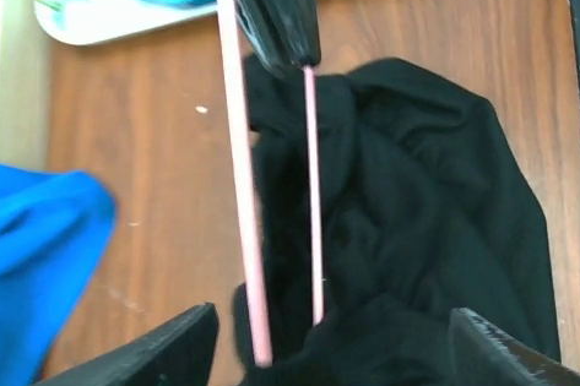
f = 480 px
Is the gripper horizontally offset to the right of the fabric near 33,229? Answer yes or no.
Yes.
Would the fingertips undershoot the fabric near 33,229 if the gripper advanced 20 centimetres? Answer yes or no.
No.
